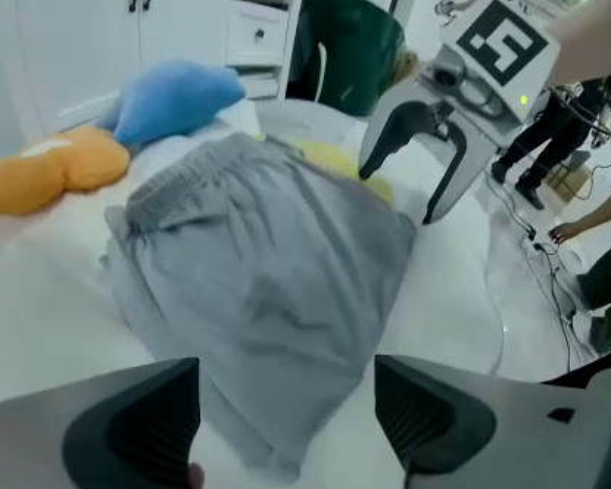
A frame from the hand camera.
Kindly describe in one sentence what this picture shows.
A folded grey garment with an elastic waistband lies on a white surface beside soft blue and orange items, with gripper jaws in view and people standing in the background.

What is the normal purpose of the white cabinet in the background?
It is normally used for storing household items.

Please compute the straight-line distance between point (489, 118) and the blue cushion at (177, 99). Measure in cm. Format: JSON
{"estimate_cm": 47}

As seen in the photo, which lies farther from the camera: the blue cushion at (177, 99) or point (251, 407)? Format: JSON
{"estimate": "blue cushion at (177, 99)"}

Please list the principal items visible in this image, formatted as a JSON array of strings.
["grey shorts", "blue plush item", "orange plush item", "yellow item", "robotic grippers", "black and white square marker", "white cabinet", "dark green container", "cables", "people"]

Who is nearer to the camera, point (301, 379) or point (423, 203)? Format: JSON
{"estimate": "point (301, 379)"}

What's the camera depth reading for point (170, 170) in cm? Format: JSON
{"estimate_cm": 20}

